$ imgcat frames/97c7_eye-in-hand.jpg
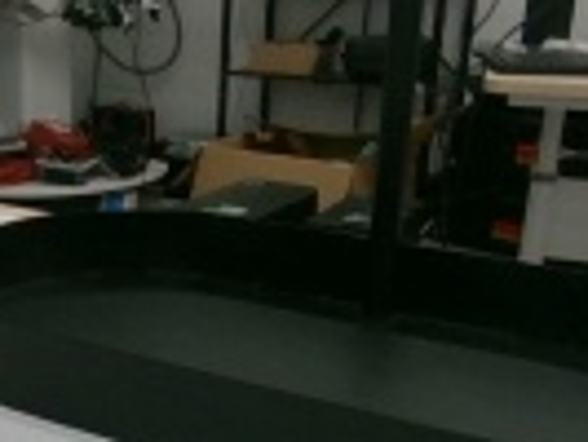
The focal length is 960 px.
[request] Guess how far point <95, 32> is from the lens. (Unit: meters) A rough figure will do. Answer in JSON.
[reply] {"value_m": 3.5}
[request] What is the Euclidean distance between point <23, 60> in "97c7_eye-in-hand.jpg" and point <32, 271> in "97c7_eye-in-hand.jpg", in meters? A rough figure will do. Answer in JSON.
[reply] {"value_m": 3.0}
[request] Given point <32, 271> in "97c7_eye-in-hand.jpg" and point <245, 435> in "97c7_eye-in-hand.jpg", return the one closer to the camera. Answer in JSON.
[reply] {"value": "point <245, 435> in \"97c7_eye-in-hand.jpg\""}
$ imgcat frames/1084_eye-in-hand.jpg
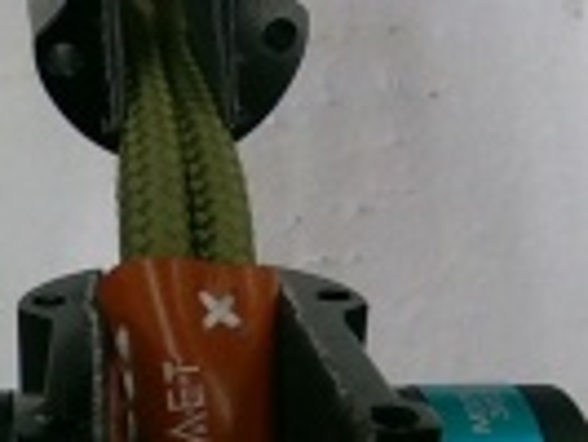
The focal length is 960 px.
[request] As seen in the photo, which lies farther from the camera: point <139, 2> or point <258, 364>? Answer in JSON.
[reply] {"value": "point <139, 2>"}
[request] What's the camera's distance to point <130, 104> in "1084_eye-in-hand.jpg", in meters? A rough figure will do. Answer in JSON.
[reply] {"value_m": 0.1}
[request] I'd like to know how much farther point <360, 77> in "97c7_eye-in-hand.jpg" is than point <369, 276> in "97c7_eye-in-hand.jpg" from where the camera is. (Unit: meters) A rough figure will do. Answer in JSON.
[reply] {"value_m": 2.8}
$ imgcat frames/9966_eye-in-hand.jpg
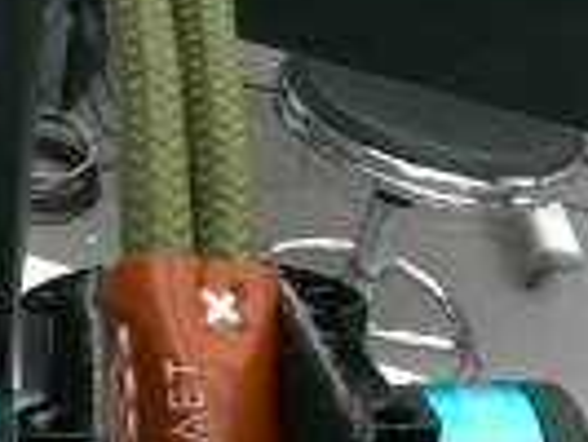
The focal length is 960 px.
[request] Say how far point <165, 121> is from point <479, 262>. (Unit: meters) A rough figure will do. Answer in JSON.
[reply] {"value_m": 1.6}
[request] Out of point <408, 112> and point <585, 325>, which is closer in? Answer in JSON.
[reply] {"value": "point <408, 112>"}
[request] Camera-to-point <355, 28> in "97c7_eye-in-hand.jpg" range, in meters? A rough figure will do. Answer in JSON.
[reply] {"value_m": 3.3}
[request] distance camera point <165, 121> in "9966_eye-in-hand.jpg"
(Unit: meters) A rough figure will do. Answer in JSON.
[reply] {"value_m": 0.1}
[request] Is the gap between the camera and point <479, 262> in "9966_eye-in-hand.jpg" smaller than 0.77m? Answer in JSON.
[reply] {"value": false}
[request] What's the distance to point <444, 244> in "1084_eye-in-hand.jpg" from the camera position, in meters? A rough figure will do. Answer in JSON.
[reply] {"value_m": 0.2}
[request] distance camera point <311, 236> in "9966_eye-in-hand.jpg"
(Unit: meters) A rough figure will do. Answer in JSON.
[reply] {"value_m": 1.6}
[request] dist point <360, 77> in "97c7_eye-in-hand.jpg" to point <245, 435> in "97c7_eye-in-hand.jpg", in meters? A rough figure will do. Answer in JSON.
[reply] {"value_m": 2.9}
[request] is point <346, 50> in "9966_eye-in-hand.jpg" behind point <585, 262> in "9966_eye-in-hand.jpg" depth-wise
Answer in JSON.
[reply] {"value": false}
